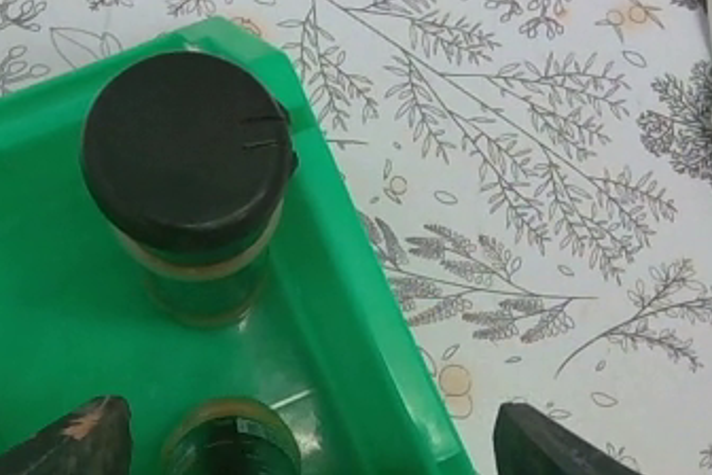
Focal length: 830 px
Q: In the approach direction, what's the distance between the fingertips and the black-capped spice jar at [187, 149]? Report lengths in mm. Reply in plain English.
A: Projected onto the approach axis, the distance from the fingertips to the black-capped spice jar at [187, 149] comes to 45 mm.
Q: In order to align with the black-capped spice jar at [187, 149], should the arm translate left or right? Reply in plain English.
A: Relative to the end effector, the black-capped spice jar at [187, 149] falls on the left.
